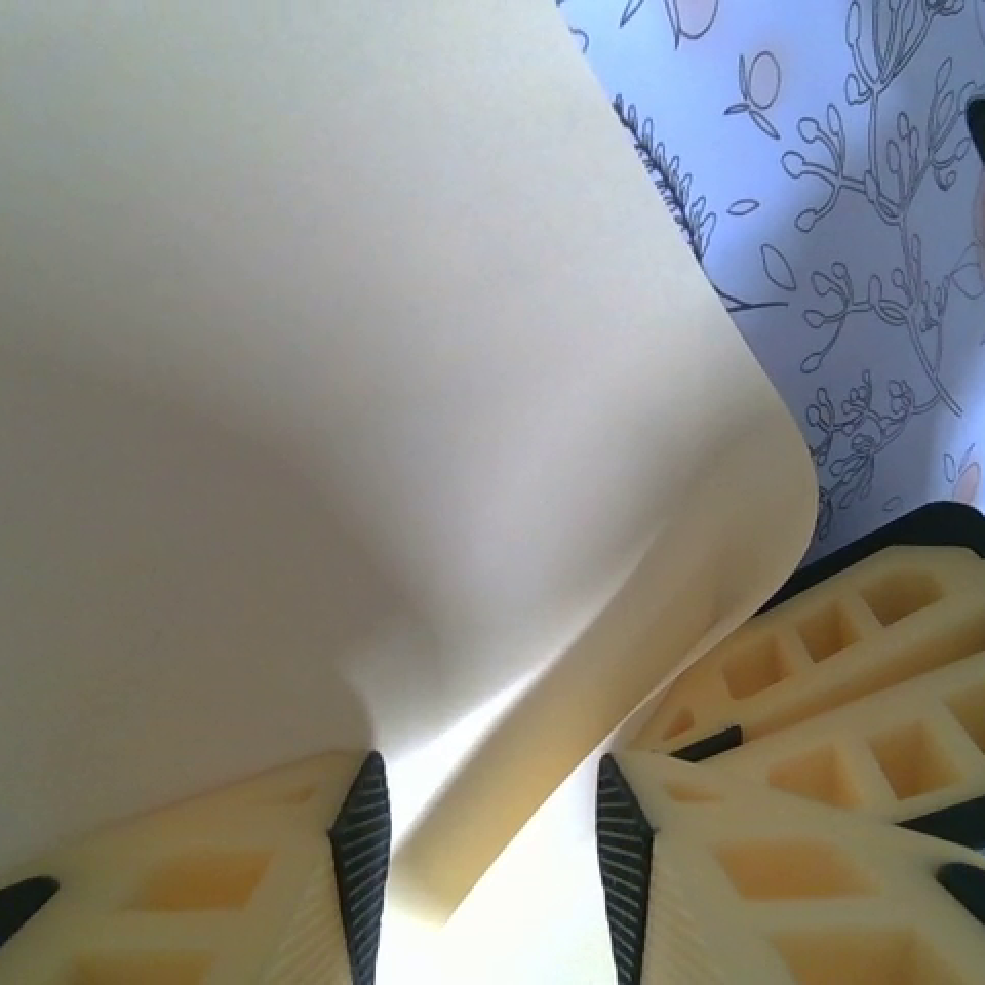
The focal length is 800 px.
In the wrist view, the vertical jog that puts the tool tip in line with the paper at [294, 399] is 5 centimeters up.
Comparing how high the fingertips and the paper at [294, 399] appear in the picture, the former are lower.
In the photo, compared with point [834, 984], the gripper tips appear higher.
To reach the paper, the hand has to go left.
